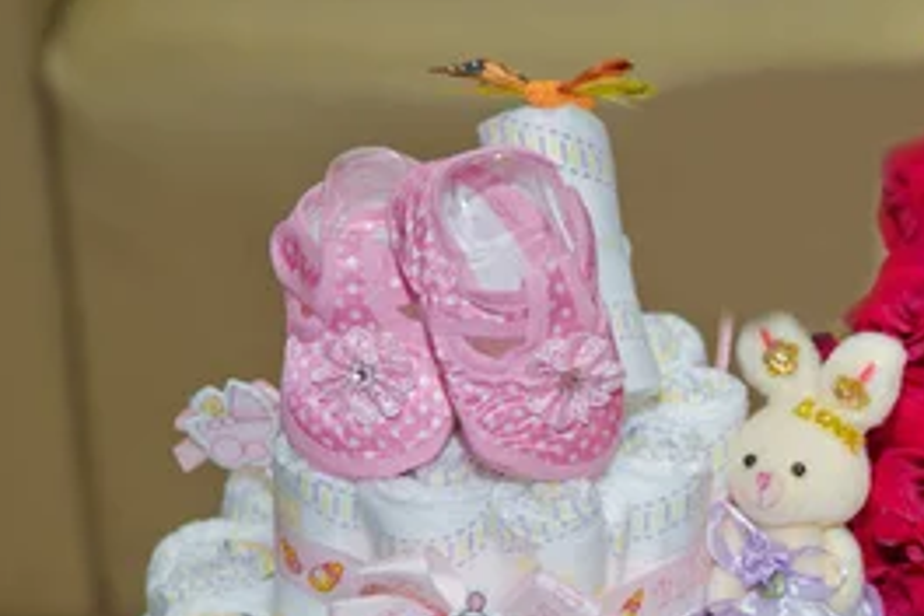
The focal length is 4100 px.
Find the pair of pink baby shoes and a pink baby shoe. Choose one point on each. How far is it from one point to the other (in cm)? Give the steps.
Pair of pink baby shoes: at (446, 316), depth ~ 127.4 cm
Pink baby shoe: at (512, 309), depth ~ 127.5 cm
Gap in the image plane ~ 2.1 cm
Depth gap = 127.5 - 127.4 = 0.1 cm
Total distance = sqrt(gap in the image plane**2 + depth gap**2) = sqrt(2.1**2 + 0.1**2) = 2.1 cm
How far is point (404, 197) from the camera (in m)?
1.27
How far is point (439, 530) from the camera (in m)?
1.29
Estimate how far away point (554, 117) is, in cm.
132.3
